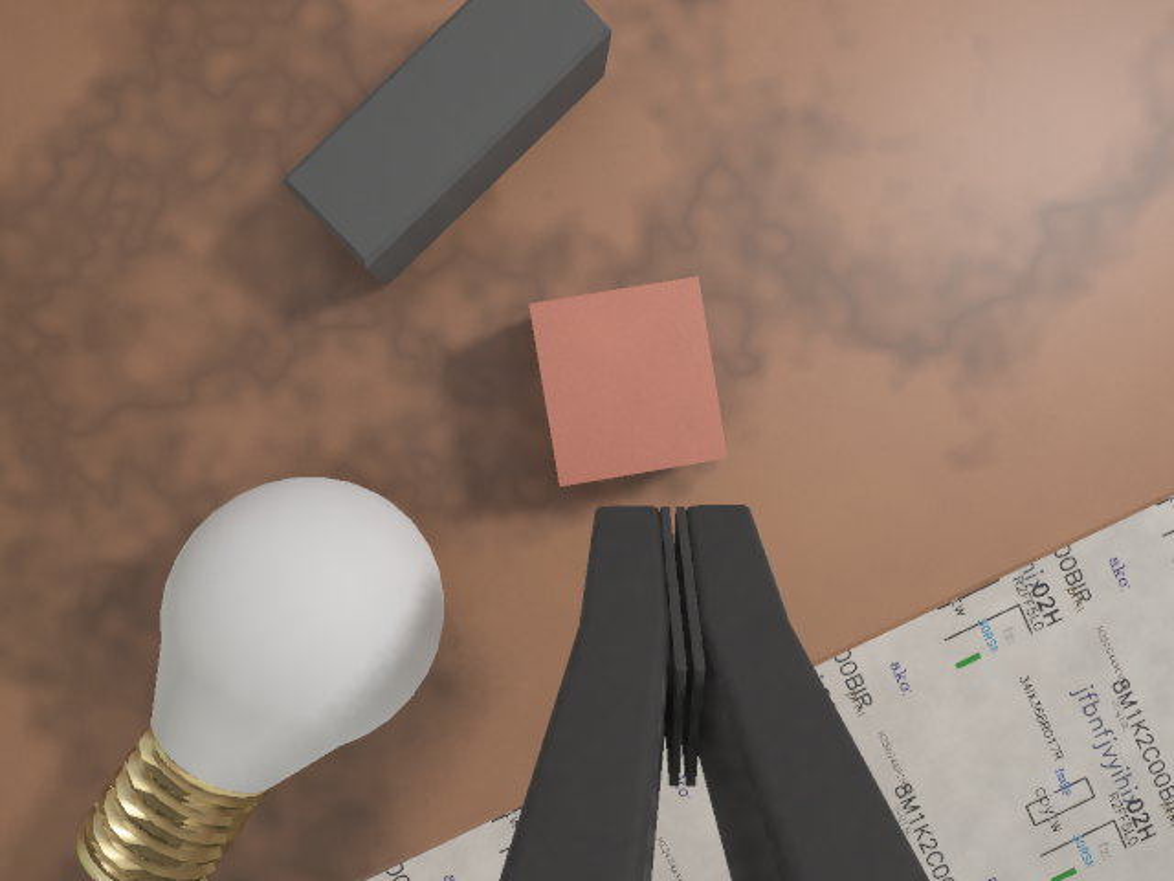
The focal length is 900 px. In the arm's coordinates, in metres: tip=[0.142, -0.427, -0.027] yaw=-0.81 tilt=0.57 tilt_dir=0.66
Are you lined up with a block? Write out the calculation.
Block: pixel (628, 380)
Spot straight below the gripper: (634, 519)
Offset right in the image ≈ -0.004 m
Offset up in the image ≈ 0.030 m
Image right, in the arm's axes = (cos(yaw), sin(yaw)) = (cos(-0.81), sin(-0.81)) = (0.689, -0.724)
Image up, in the arm's axes = (-sin(yaw), cos(yaw)) = (0.724, 0.689)
Move = offset right × image right + offset up × image up = -0.004 × (0.689, -0.724) + 0.030 × (0.724, 0.689) = (0.019, 0.024) m
Target = tip + move = (0.142, -0.427) + (0.019, 0.024) = (0.161, -0.403) m
Length of the move = √(0.019² + 0.024²) = 0.031 m
Lined up (within 0.02 m)? 0.031 ≥ 0.02, so no
